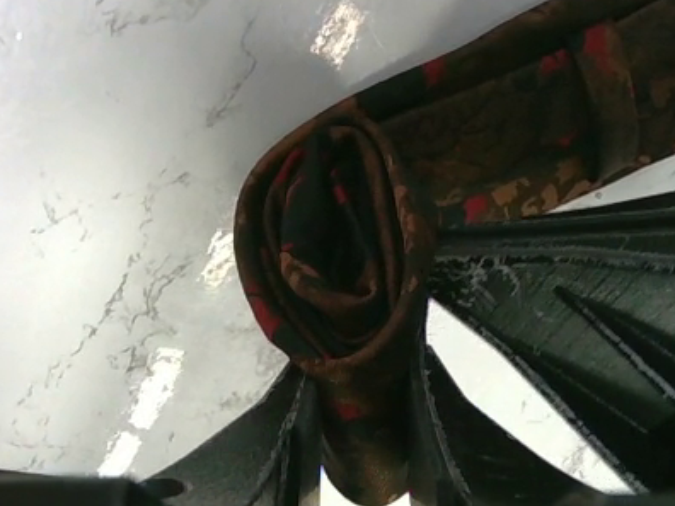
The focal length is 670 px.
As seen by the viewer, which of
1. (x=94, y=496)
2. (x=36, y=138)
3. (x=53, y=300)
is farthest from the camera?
(x=53, y=300)

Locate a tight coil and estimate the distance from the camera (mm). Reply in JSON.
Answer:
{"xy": [340, 230], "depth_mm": 158}

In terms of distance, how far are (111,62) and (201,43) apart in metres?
0.02

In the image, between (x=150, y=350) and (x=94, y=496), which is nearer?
(x=94, y=496)

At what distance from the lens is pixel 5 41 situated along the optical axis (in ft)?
0.51

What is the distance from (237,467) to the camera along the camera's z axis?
8.2 centimetres

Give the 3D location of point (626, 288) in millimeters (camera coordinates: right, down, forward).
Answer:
(61, 8, 137)

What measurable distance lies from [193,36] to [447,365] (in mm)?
148

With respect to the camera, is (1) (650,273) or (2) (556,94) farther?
(2) (556,94)

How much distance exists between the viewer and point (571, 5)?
178 millimetres

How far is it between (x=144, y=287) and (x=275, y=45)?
80mm

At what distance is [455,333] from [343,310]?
111mm

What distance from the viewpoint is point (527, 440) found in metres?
0.29

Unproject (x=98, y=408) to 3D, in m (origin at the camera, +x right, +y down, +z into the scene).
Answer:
(-0.077, 0.051, 0.219)

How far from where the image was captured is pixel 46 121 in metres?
0.17

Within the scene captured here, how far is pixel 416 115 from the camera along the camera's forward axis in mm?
180

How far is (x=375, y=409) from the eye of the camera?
0.442 ft

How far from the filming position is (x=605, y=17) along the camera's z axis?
0.18 metres
